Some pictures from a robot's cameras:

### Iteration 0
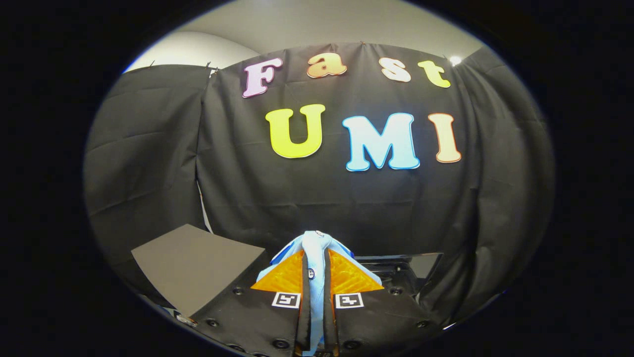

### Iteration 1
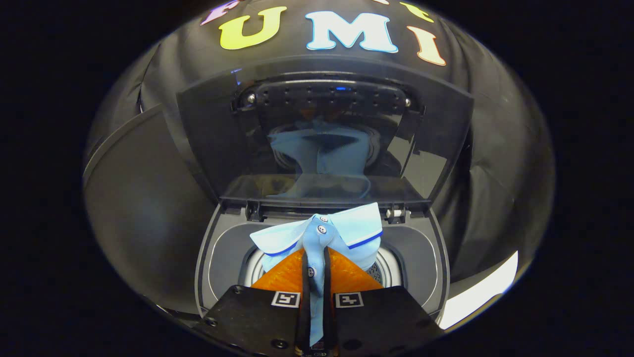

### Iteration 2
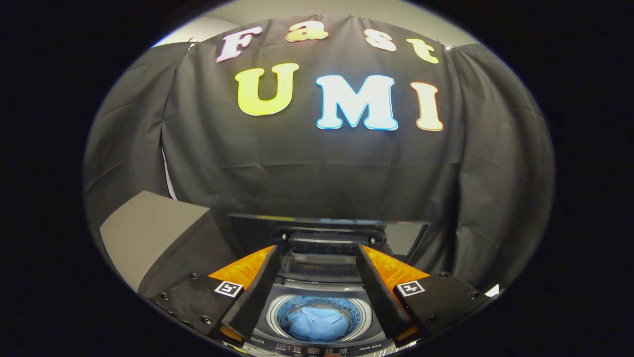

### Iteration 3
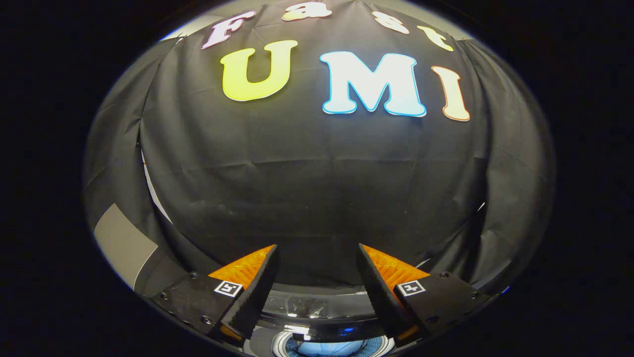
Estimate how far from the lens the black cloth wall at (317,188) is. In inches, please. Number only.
22.5
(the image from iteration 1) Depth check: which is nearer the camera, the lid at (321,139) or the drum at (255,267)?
lid
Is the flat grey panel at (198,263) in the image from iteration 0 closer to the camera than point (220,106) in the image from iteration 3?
yes
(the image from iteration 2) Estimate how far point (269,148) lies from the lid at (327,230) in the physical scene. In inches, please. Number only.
22.8
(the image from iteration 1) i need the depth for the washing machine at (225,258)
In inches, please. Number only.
8.1
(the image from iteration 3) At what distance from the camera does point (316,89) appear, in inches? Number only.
17.5
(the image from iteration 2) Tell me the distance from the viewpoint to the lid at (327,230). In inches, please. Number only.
9.9
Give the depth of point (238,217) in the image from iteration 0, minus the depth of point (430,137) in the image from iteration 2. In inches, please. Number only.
9.0
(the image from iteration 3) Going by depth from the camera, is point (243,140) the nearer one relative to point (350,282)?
yes
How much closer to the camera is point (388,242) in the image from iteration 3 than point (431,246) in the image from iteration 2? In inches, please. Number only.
6.6
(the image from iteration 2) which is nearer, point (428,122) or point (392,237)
point (392,237)
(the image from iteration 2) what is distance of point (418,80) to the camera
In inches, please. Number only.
20.0
